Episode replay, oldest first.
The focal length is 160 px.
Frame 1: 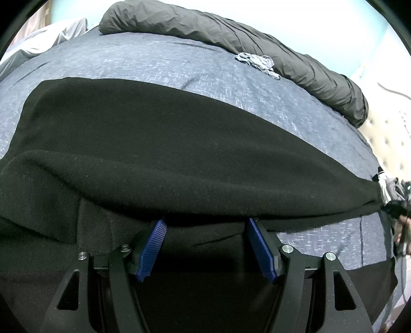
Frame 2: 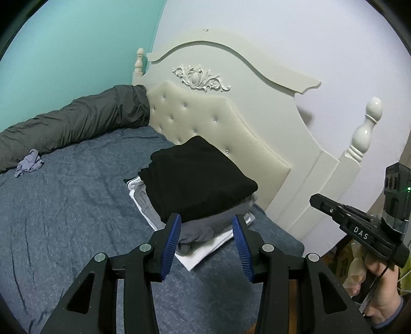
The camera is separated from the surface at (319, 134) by 43.9 cm.
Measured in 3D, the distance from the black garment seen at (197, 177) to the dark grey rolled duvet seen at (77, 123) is 86.1 cm.
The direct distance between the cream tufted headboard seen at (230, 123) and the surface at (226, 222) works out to 38.0 cm.
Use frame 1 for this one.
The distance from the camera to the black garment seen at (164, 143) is 12.5 cm.
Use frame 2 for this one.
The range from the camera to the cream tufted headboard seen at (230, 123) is 57.5 cm.
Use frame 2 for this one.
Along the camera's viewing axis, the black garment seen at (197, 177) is 32.3 cm out.
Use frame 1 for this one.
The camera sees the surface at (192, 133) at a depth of 14.0 cm.
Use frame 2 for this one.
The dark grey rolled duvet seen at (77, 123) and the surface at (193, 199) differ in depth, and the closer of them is the surface at (193, 199).
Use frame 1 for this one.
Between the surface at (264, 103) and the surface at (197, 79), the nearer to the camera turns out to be the surface at (197, 79).
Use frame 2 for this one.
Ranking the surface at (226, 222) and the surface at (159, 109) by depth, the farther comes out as the surface at (159, 109).
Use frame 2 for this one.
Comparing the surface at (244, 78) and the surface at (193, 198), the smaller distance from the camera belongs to the surface at (193, 198).
